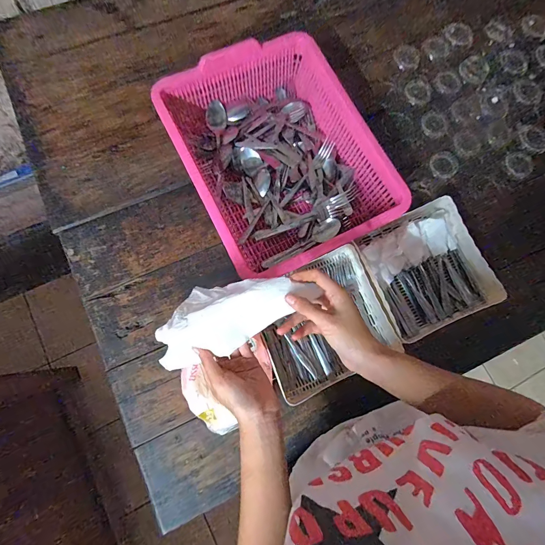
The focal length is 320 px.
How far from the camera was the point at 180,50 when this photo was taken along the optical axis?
743 millimetres

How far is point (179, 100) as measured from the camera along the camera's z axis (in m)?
0.57

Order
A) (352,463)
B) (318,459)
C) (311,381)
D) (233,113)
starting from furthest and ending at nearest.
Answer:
(233,113) > (311,381) > (318,459) > (352,463)

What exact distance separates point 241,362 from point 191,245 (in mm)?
306

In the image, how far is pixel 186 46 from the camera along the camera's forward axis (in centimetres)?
74.7

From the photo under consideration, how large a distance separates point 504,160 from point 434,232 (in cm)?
18.9

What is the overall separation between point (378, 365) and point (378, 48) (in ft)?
2.17

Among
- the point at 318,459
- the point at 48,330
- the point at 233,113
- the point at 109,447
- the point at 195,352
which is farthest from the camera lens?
the point at 48,330

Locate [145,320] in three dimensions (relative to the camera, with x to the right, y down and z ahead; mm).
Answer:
(-234, 88, 594)

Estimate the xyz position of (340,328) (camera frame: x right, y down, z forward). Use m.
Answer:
(0.071, 0.058, 0.335)

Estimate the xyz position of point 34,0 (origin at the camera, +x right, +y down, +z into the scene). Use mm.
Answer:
(-567, -649, 773)

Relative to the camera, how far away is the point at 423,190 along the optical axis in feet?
2.20

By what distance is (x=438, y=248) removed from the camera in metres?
0.62

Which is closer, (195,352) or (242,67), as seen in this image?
(195,352)

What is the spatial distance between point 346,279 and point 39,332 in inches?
52.14

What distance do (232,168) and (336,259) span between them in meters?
0.27

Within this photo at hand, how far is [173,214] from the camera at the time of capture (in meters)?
0.63

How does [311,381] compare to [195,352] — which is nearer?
[195,352]

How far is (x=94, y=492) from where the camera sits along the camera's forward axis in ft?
2.99

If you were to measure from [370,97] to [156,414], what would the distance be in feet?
2.59

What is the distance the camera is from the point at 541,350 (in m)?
1.42

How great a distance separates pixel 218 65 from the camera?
58.3 cm

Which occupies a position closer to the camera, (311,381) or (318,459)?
(318,459)
